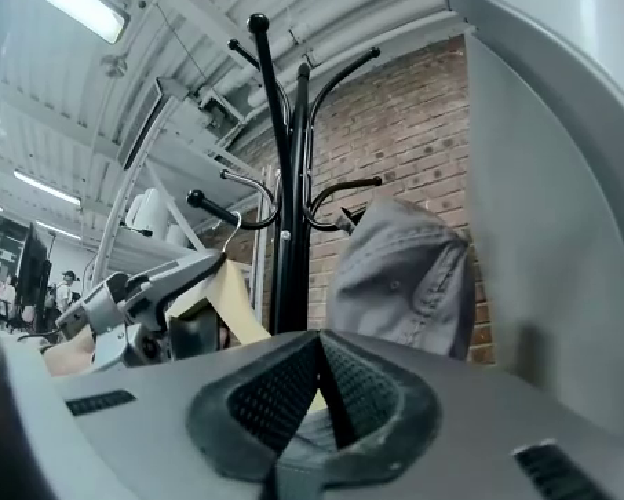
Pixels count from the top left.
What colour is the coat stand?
The coat stand is black.
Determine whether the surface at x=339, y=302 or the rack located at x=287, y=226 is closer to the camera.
The surface at x=339, y=302.
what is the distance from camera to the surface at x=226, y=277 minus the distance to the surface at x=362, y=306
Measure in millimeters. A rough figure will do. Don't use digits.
Thirty-seven millimetres.
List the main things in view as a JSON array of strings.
["coat stand", "cap", "clothes hanger", "brick wall", "ceiling lights", "shelving", "gripper", "person in the background"]
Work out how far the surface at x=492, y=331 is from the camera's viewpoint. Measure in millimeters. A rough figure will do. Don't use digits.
Four hundred forty-one millimetres.
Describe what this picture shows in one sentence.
A wide-angle view from a gripper looks up at a coat stand with a cap hanging on it, in a workshop-like room with a brick wall and ceiling lights.
